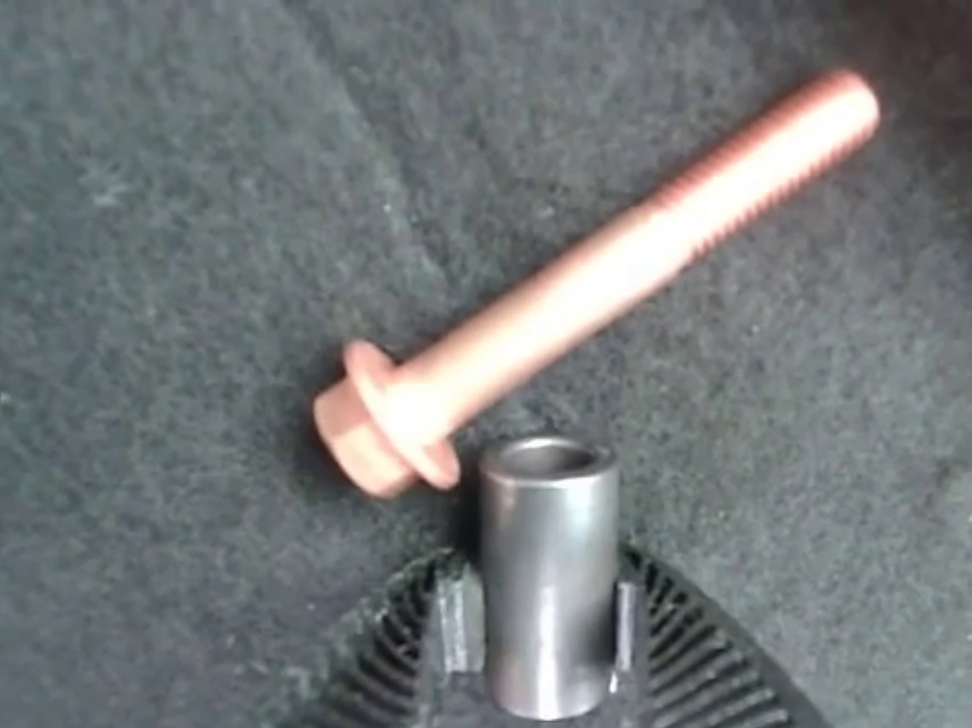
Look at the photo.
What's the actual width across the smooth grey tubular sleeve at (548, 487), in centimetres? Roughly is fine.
2 cm
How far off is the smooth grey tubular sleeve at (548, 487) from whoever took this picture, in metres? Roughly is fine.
0.11 m
